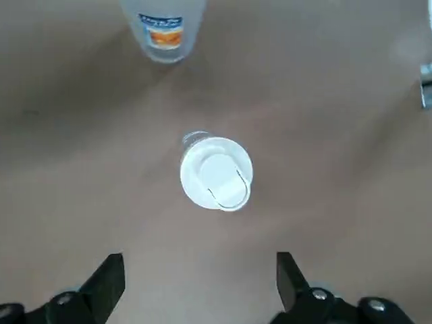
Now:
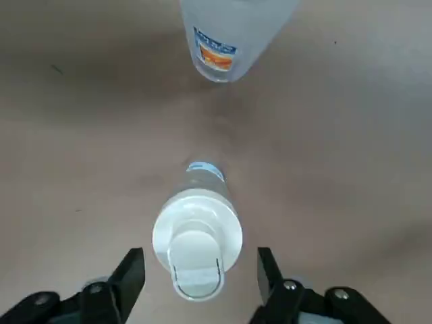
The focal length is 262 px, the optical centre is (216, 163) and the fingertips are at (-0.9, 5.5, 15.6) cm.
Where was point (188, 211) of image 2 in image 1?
[200, 155]
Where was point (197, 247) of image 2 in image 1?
[219, 167]
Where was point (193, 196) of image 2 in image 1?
[198, 143]
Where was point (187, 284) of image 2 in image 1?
[224, 198]
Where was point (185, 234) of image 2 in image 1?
[206, 161]
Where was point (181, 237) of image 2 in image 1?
[204, 165]
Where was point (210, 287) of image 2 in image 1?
[240, 195]
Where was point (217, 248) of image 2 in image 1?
[233, 161]
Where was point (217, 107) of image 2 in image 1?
[184, 84]
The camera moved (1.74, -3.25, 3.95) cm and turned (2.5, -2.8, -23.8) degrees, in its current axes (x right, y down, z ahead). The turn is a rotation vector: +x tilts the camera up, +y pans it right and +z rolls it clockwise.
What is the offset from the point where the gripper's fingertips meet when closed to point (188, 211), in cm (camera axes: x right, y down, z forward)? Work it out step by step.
In image 1: (200, 155)
Lens distortion: small
Without the rotation = (200, 155) rotated by (-2.5, 2.8, 23.8) degrees = (215, 163)
Parallax in y = 163 − 211 = -48 px
Pixels from centre = 163 − 163 = 0 px
Depth = (focal length × move down − pixels from centre × move ahead) / parallax = (262 × (-3.25) − 0 × 3.95) / (-48) = (-851.5 − 0) / (-48) = -851.5 / (-48) = 17.7 cm
Right of the camera = (x − centre x) × depth / focal length = (188 − 216) × 17.7 / 262 = -1.9 cm
Down from the camera = (y − centre y) × depth / focal length = (211 − 163) × 17.7 / 262 = 3.2 cm
Offset = (right, down, depth) − fingertips = (-1.9, 3.2, 17.7) − (-0.9, 5.5, 15.6) = (-1.0, -2.3, 2.1) cm
Is that point where the fingertips would close? no
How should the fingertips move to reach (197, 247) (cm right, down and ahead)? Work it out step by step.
In image 1: (219, 167)
Lens distortion: small
Without the rotation = (219, 167) rotated by (-2.5, 2.8, 23.8) degrees = (227, 182)
Parallax in y = 182 − 247 = -65 px
Pixels from centre = 182 − 163 = 19 px
Depth = (focal length × move down − pixels from centre × move ahead) / parallax = (262 × (-3.25) − 19 × 3.95) / (-65) = (-851.5 − 75.05) / (-65) = -926.55 / (-65) = 14.3 cm
Right of the camera = (x − centre x) × depth / focal length = (197 − 216) × 14.3 / 262 = -1.0 cm
Down from the camera = (y − centre y) × depth / focal length = (247 − 163) × 14.3 / 262 = 4.6 cm
Offset = (right, down, depth) − fingertips = (-1.0, 4.6, 14.3) − (-0.9, 5.5, 15.6) = (-0.1, -0.9, -1.3) cm
Is that point where the fingertips would close? yes
